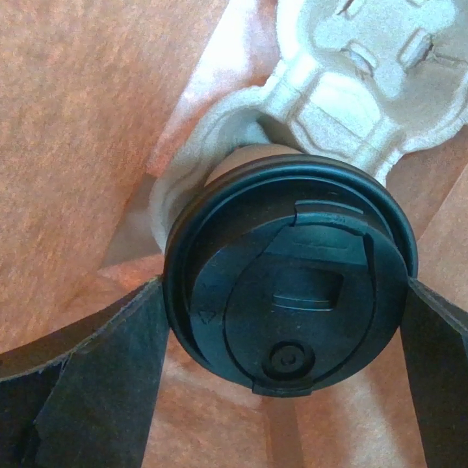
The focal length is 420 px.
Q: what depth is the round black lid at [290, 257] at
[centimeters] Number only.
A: 11.9
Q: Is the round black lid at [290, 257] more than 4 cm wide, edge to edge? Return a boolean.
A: True
